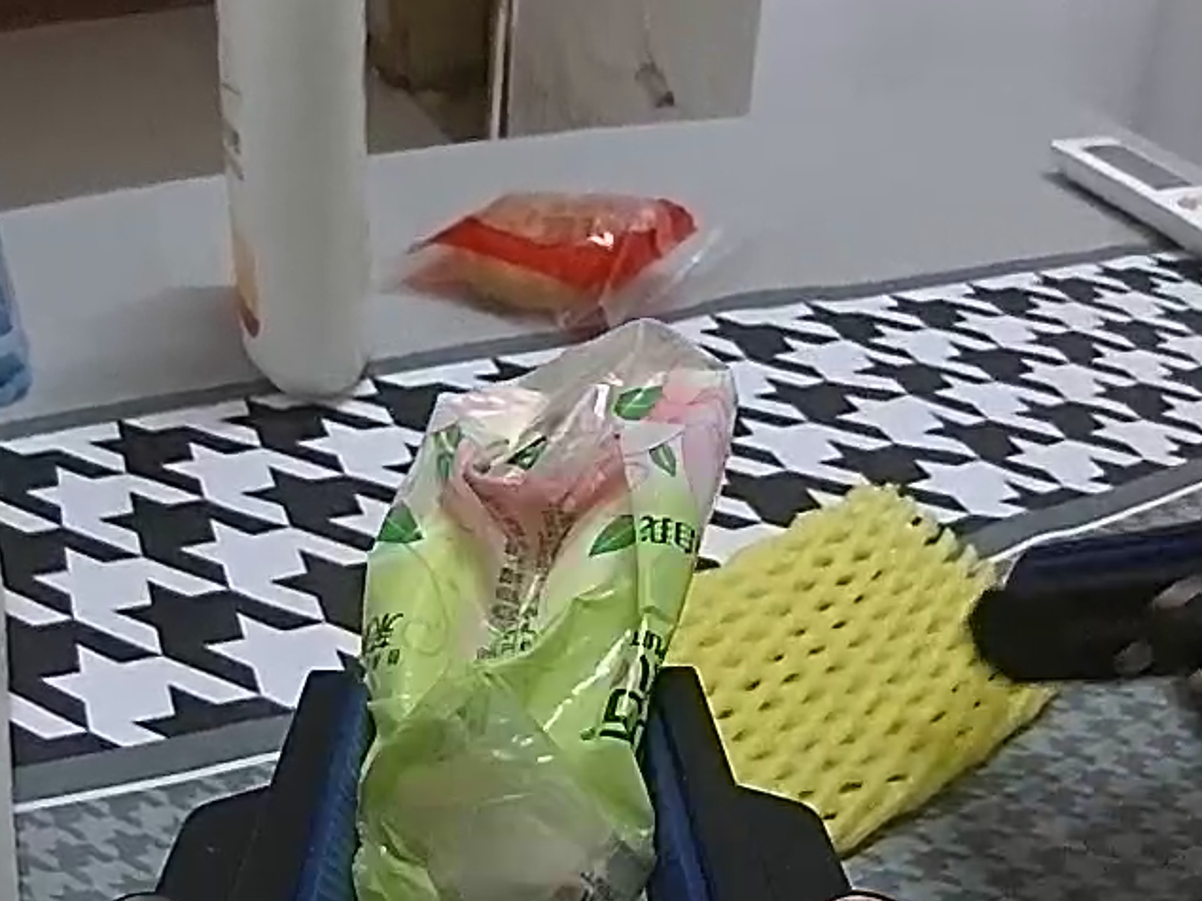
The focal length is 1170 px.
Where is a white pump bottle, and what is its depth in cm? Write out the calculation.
Location: (288, 106)
Opposite edges: (214, 23), (369, 15)
Span in pixels = √((369 - 214)² + (23 - 15)²) = 155 px
Physical span ≈ 3.8 cm
Distance = focal length × physical span / span in pixels = 1170 × 3.8 / 155 = 28.7 cm
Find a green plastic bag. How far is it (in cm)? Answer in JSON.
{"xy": [529, 695], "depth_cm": 10.7}
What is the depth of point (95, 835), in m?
0.196
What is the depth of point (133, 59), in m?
3.096
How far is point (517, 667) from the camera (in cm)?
11.0
